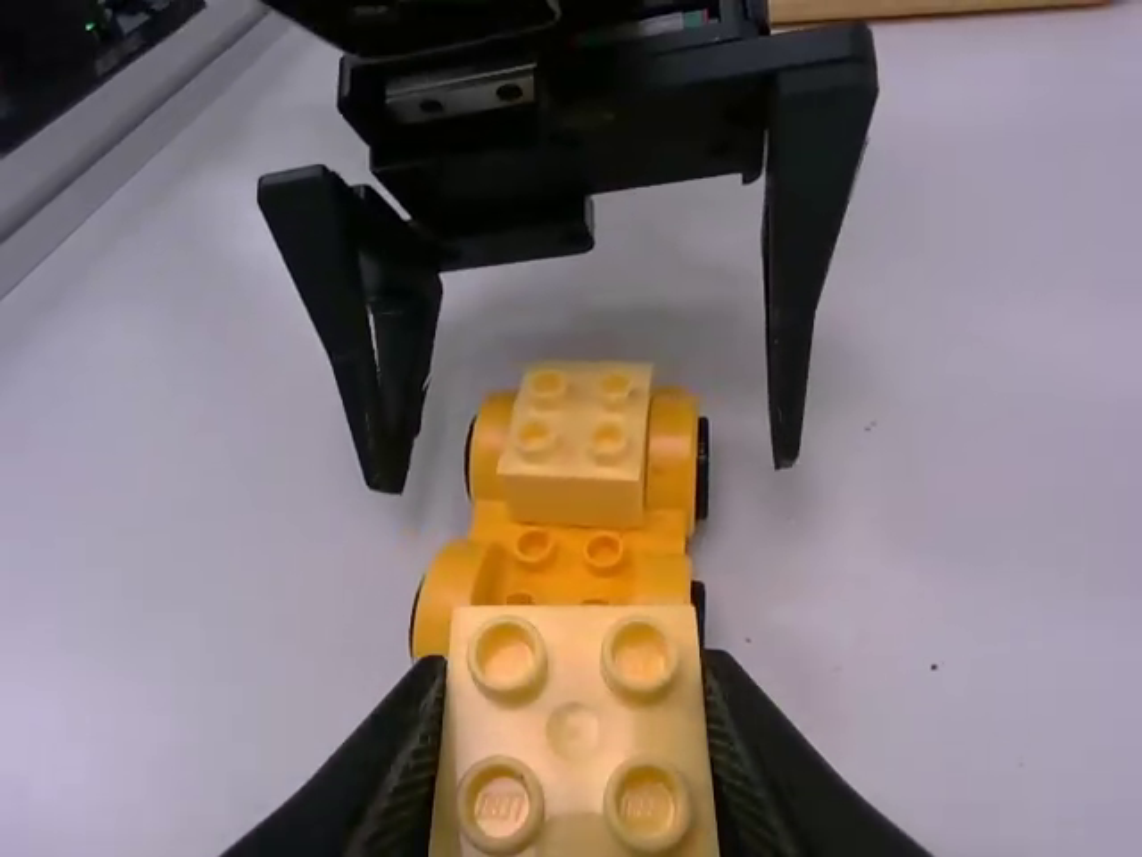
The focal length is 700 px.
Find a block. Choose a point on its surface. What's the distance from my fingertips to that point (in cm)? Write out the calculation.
Where the fingertips would meet: pixel (578, 693), depth ~ 9.5 cm
Block: pixel (573, 754), depth ~ 8.2 cm
Ahead = object depth - fingertip depth = 8.2 - 9.5 = -1.3 cm
Right of the fingertips ~ -0.1 cm
Down from the fingertips ~ 0.3 cm
Total distance = sqrt(ahead**2 + right**2 + down**2) = sqrt((-1.3)**2 + (-0.1)**2 + 0.3**2) = 1.3 cm
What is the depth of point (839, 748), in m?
0.147
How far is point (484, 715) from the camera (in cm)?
8.5
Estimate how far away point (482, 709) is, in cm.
8.5
